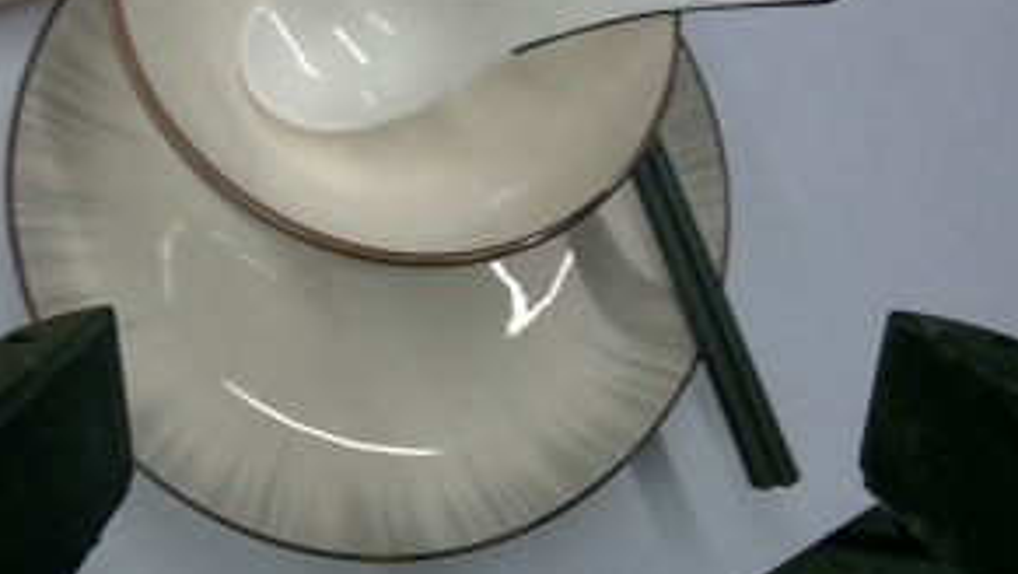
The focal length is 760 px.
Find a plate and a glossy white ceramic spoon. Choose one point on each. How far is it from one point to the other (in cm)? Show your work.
Plate: pixel (386, 407), depth ~ 20.5 cm
Glossy white ceramic spoon: pixel (372, 33), depth ~ 18.6 cm
Gap across the image ~ 9.5 cm
Depth gap = 20.5 - 18.6 = 1.9 cm
Total distance = sqrt(gap across the image**2 + depth gap**2) = sqrt(9.5**2 + 1.9**2) = 9.7 cm
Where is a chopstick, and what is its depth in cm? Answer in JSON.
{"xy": [760, 449], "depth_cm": 19.0}
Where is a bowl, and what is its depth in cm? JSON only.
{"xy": [453, 187], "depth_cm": 19.9}
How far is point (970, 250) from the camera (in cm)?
26.1
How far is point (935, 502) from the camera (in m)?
0.082
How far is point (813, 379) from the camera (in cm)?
24.2
